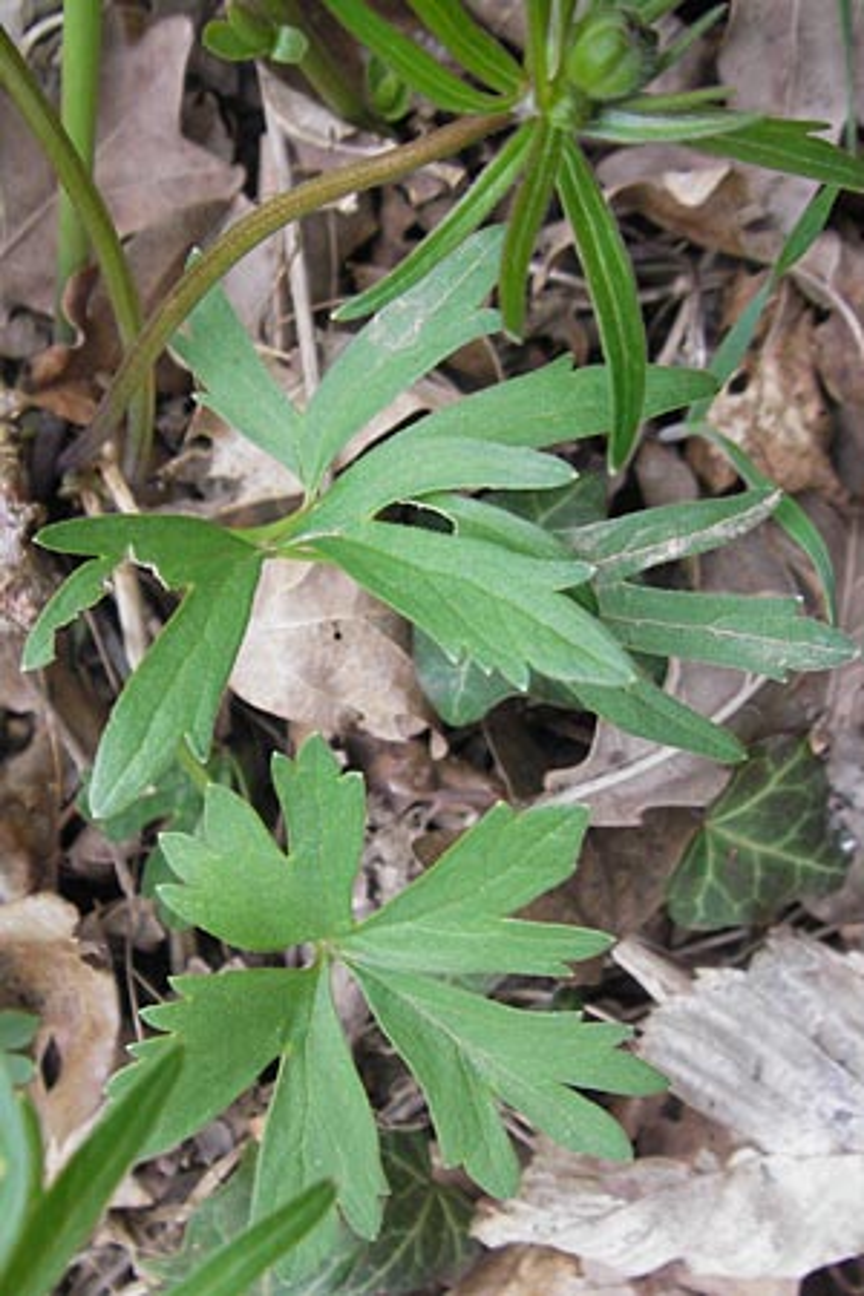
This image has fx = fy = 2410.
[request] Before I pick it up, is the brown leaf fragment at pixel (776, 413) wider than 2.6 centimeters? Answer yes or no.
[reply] No
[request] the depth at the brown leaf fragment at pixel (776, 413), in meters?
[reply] Roughly 0.286 meters from the viewpoint.
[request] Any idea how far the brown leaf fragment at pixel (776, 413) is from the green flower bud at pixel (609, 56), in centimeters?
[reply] They're about 7.5 centimeters apart.
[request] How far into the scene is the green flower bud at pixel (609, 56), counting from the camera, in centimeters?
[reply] Close to 22.1 centimeters.
